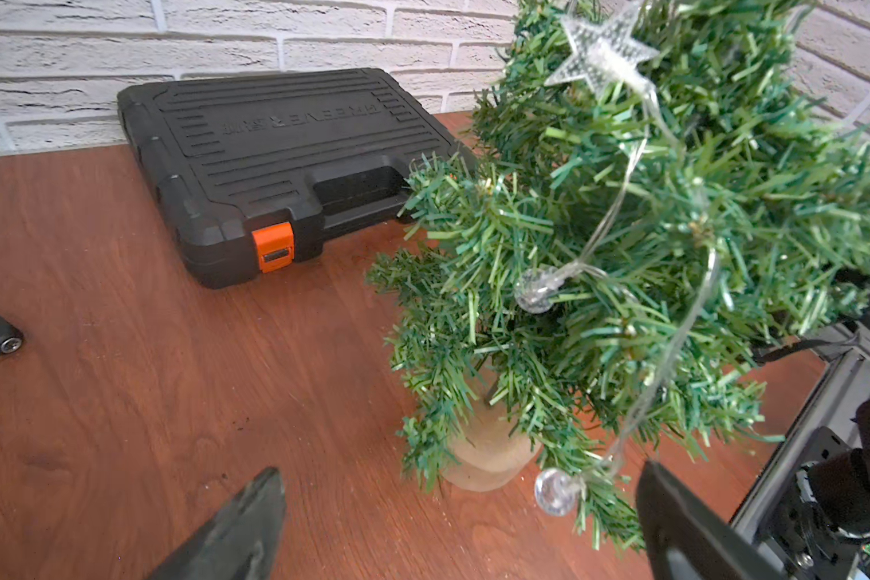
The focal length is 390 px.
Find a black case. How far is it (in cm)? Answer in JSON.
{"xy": [257, 152], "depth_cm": 42.1}
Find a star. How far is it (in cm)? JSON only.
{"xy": [608, 52], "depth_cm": 13.1}
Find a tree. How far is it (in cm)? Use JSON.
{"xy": [803, 216], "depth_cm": 13.3}
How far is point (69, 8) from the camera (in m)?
0.42
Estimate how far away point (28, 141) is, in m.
0.47
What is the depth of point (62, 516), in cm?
26.0
